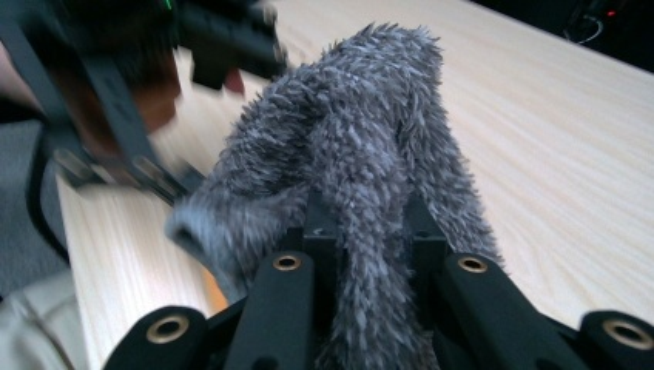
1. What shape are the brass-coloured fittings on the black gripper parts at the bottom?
round, like rings
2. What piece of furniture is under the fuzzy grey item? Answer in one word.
table
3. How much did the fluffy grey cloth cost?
I can't tell its price from the photo.
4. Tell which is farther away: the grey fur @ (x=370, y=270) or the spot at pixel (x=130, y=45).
spot at pixel (x=130, y=45)
